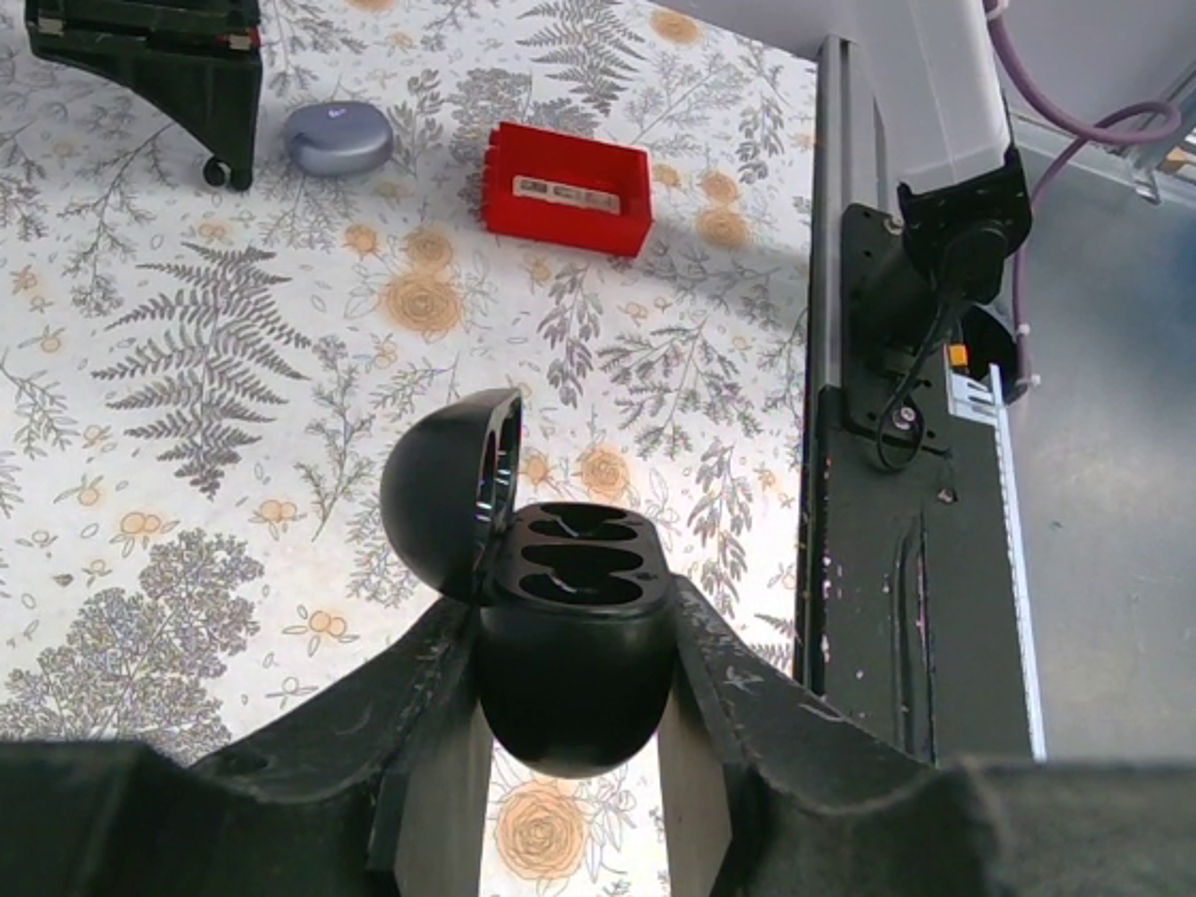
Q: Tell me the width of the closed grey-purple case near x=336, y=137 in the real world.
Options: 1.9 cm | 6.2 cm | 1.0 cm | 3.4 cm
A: 6.2 cm
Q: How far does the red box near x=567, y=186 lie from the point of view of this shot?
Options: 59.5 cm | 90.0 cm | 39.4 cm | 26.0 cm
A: 59.5 cm
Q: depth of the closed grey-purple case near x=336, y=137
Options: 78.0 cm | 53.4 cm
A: 53.4 cm
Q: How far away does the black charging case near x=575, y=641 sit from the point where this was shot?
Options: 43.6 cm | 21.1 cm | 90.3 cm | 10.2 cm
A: 10.2 cm
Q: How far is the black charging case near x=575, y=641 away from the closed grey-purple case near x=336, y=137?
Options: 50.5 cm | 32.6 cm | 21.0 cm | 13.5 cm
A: 50.5 cm
